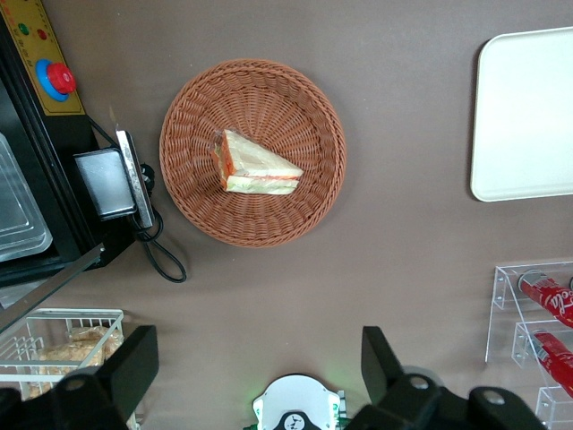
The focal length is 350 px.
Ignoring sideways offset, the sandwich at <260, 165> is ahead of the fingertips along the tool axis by 36.1 cm.
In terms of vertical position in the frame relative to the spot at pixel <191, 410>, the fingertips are further up.
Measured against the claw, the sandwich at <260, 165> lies left.
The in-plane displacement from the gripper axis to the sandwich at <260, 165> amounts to 2.7 cm left and 7.3 cm up.
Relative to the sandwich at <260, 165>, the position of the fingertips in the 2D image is lower.
